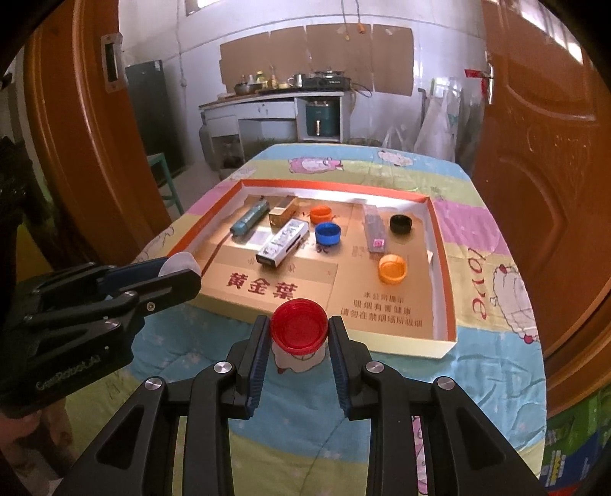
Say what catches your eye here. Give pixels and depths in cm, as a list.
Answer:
- red bottle cap (300,324): 12.4 cm
- white cap (179,263): 14.2 cm

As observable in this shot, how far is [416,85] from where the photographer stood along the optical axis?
1.36 meters

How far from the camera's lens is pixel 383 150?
1.769 feet

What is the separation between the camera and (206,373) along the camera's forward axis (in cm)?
7.2

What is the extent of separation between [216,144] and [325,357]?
2.15m

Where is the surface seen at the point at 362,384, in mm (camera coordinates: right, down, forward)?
(22, 43, 73)

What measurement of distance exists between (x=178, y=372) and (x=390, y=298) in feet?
0.69

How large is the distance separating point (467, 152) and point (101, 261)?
5.776 feet

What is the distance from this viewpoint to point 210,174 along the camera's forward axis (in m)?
2.20

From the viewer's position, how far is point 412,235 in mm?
274

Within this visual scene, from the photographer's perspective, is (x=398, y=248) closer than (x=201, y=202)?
Yes

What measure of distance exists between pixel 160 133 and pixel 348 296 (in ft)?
9.27

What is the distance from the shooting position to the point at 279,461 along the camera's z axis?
0.398 ft

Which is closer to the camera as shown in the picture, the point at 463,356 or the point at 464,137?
the point at 463,356

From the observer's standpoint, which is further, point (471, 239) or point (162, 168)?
point (162, 168)

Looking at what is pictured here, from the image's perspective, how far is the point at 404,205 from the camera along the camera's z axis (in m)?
0.31

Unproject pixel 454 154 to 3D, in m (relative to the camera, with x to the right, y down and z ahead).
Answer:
(0.915, -0.640, 1.087)

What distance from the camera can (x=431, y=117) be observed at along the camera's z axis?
1097mm
